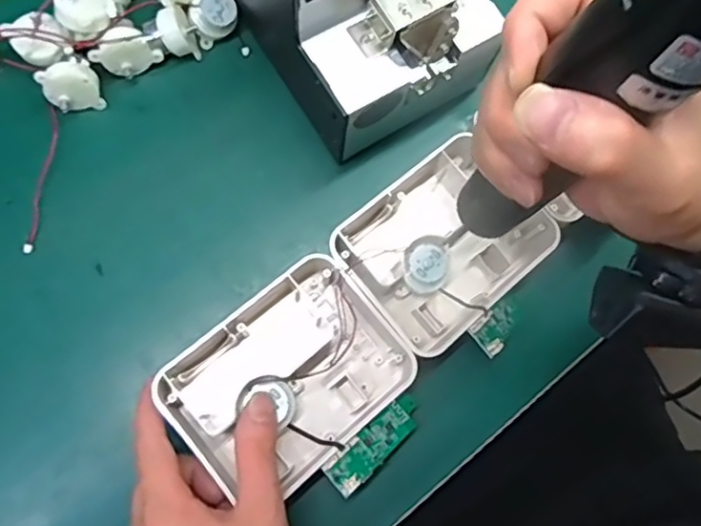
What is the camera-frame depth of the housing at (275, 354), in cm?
37.4
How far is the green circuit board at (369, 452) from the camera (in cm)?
36.6
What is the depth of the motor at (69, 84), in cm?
41.1
